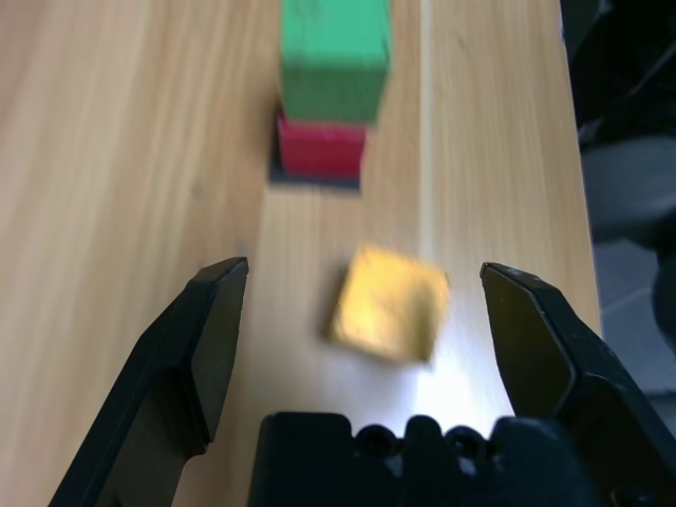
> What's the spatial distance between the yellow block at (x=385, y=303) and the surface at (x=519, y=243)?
roughly 9.6 cm
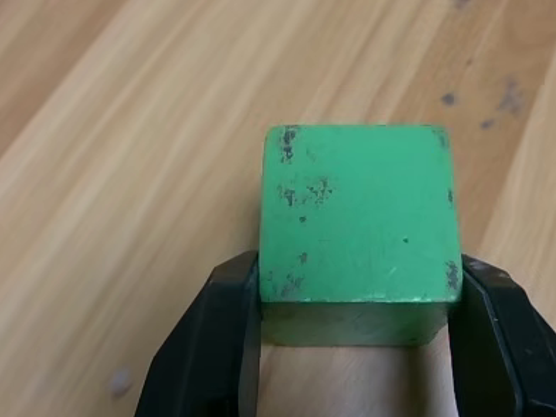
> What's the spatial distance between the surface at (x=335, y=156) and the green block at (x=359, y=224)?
roughly 1.5 cm
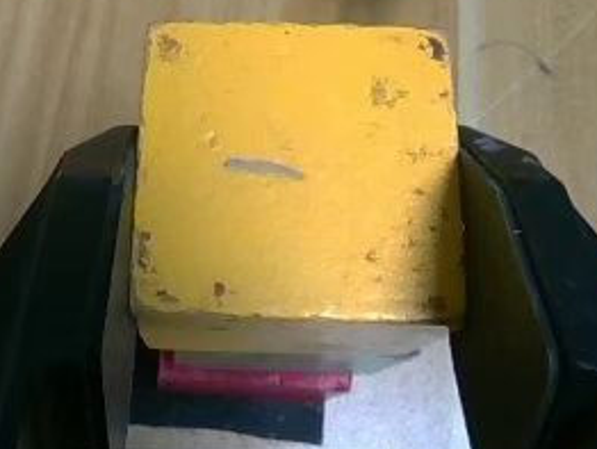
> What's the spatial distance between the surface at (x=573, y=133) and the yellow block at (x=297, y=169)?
roughly 17.2 cm
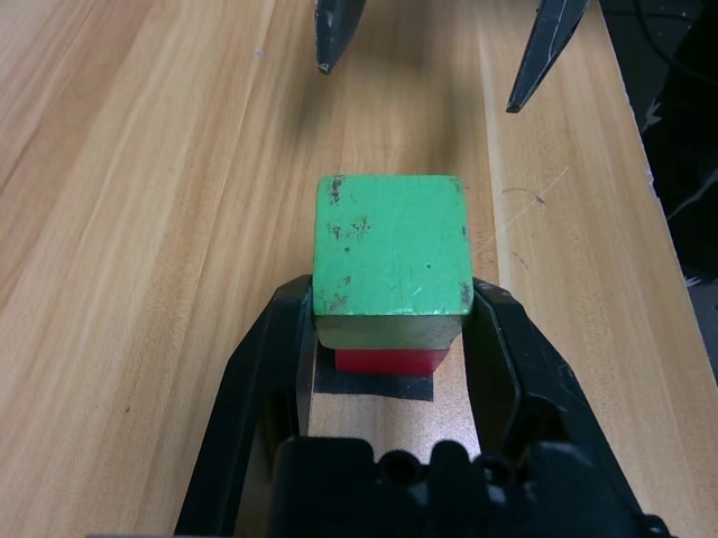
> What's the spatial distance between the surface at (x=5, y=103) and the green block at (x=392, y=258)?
roughly 27.2 cm
